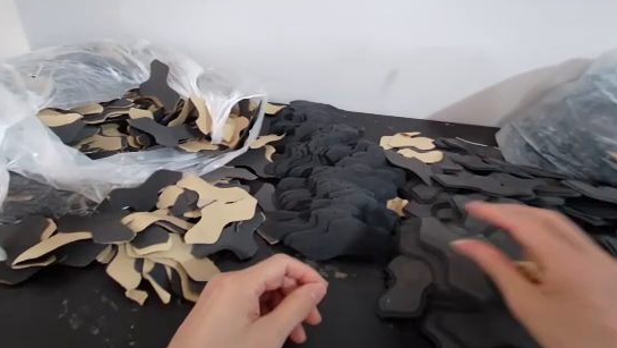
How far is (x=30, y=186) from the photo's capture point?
1.134 feet

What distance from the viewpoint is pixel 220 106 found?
44.2 cm

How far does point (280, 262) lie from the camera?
30.2 cm

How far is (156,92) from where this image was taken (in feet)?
1.481

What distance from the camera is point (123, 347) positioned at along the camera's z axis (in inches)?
12.83

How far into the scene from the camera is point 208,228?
0.384 m

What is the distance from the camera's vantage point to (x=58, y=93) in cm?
33.4

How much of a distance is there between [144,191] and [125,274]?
111 millimetres

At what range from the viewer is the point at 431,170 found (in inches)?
20.68

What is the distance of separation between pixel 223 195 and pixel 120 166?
12.2 centimetres

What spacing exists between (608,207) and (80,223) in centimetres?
54.9

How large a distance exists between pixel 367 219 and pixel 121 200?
10.38 inches

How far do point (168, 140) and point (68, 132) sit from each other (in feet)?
0.377

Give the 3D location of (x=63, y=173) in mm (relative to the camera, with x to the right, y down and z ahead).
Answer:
(-228, 0, 323)

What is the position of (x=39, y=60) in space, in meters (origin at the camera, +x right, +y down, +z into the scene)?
(-0.317, -0.169, 0.361)

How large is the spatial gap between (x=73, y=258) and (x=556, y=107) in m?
0.644

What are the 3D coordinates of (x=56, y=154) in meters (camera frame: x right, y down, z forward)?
(-0.232, -0.022, 0.313)

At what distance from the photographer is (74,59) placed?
391mm
